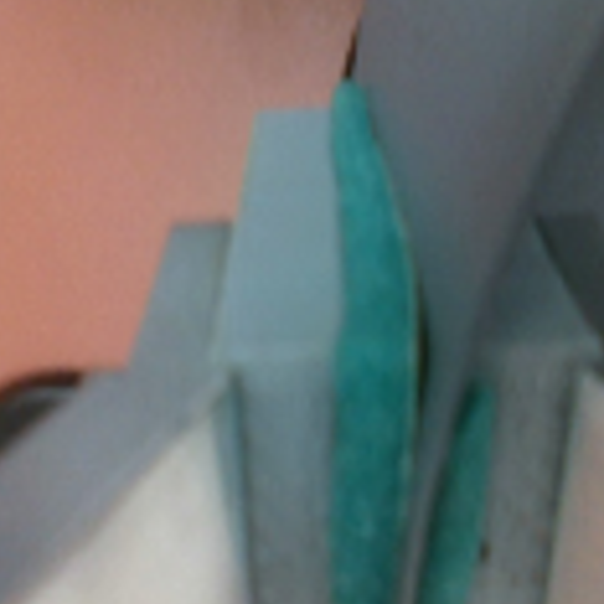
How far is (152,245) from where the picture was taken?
0.520ft

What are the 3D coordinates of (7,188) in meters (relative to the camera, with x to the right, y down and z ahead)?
(-0.070, -0.020, 0.153)

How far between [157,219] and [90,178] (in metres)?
0.017

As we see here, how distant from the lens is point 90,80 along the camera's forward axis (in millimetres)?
146

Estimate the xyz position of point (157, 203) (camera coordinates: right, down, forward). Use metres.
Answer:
(-0.035, -0.018, 0.155)

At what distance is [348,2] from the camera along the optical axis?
141 millimetres

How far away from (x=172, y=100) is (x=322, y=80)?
3.5cm

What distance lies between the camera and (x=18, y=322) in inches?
6.42

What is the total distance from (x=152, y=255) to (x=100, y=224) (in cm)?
1.3

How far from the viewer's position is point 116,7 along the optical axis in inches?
5.58

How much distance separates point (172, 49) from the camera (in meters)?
0.145

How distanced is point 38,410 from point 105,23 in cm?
7.9

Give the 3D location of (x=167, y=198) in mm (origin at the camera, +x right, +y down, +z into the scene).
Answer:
(-33, -19, 155)

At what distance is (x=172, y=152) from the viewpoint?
15.1 centimetres

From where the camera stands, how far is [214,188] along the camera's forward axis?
154 millimetres

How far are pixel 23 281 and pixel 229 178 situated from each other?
56 millimetres

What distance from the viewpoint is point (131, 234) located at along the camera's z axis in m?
0.158
